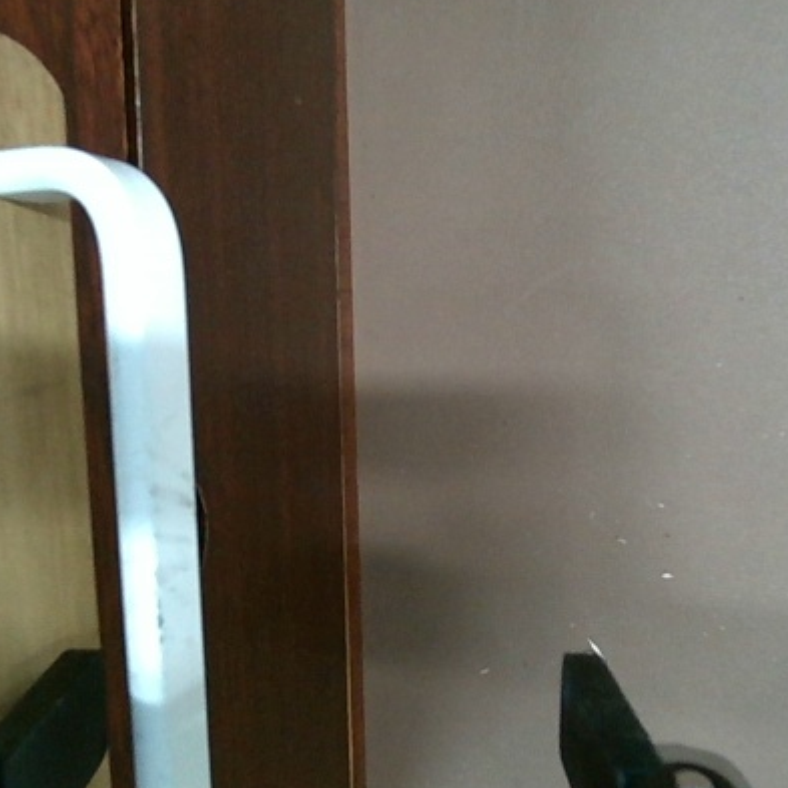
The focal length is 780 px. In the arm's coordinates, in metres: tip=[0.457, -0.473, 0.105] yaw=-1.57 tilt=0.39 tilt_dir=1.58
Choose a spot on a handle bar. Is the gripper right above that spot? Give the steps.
Handle bar: pixel (159, 574)
Where the gripper would land: (478, 549)
Error right in the image ~ -0.011 m
Error up in the image ~ 0.037 m, ignoring height (the point only appears below the landing spot because of the viewpoint)
Image right, in the arm's axes = (cos(yaw), sin(yaw)) = (cos(-1.57), sin(-1.57)) = (0.001, -1.000)
Image up, in the arm's axes = (-sin(yaw), cos(yaw)) = (1.000, 0.001)
Move = error right * image right + error up * image up = -0.011 * (0.001, -1.000) + 0.037 * (1.000, 0.001) = (0.037, 0.011) m
Goal = tip + move = (0.457, -0.473) + (0.037, 0.011) = (0.494, -0.462) m
Length of the move = sqrt(0.037**2 + 0.011**2) = 0.039 m
Lined up (within 0.02 m)? 0.039 >= 0.02, so no
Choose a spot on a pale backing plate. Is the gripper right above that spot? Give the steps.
Pale backing plate: pixel (5, 414)
Where the gripper would land: (478, 549)
Error right in the image ~ -0.041 m
Error up in the image ~ 0.063 m
Image right, in the arm's axes = (cos(yaw), sin(yaw)) = (cos(-1.57), sin(-1.57)) = (0.001, -1.000)
Image up, in the arm's axes = (-sin(yaw), cos(yaw)) = (1.000, 0.001)
Move = error right * image right + error up * image up = -0.041 * (0.001, -1.000) + 0.063 * (1.000, 0.001) = (0.063, 0.041) m
Goal = tip + move = (0.457, -0.473) + (0.063, 0.041) = (0.520, -0.432) m
Length of the move = sqrt(0.063**2 + 0.041**2) = 0.075 m
Lined up (within 0.02 m)? 0.075 >= 0.02, so no
